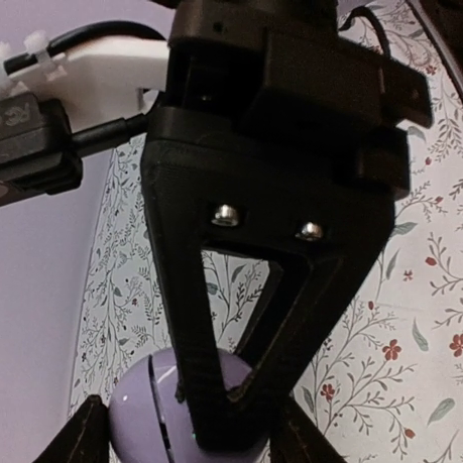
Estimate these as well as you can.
Q: fingers to the small purple earbud at (152, 431) how far
A: The small purple earbud at (152, 431) is located 0.013 metres from the end effector's fingertips.
